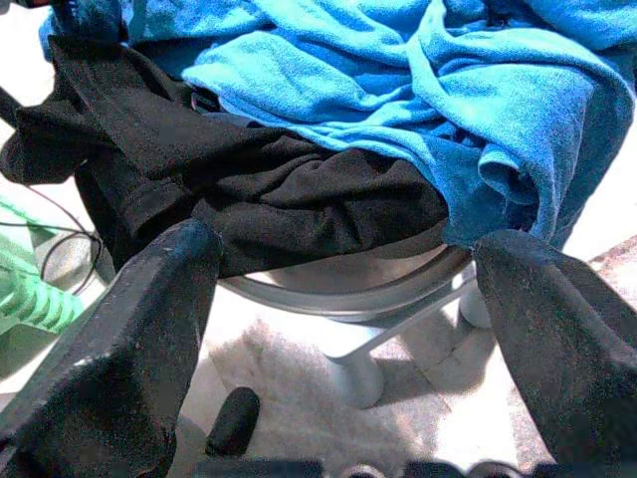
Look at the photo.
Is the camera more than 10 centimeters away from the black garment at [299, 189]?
yes
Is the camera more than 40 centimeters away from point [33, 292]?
yes
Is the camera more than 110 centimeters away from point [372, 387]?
no
